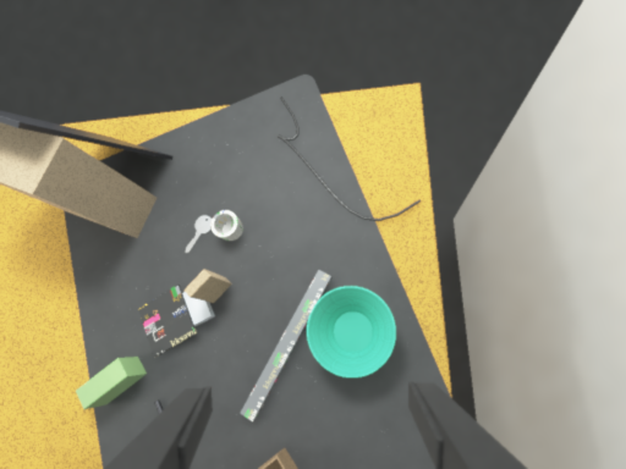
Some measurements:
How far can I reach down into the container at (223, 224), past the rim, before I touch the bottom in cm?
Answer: 2.6
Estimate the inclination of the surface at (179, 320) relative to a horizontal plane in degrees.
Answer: 12
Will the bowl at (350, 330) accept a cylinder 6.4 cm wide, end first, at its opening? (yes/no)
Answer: yes
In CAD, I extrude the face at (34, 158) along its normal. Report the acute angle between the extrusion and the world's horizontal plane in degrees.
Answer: 90
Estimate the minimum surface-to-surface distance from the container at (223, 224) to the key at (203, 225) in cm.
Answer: 1.3
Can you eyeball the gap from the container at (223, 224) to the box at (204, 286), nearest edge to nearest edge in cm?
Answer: 4.9
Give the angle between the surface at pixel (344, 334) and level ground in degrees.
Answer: 0
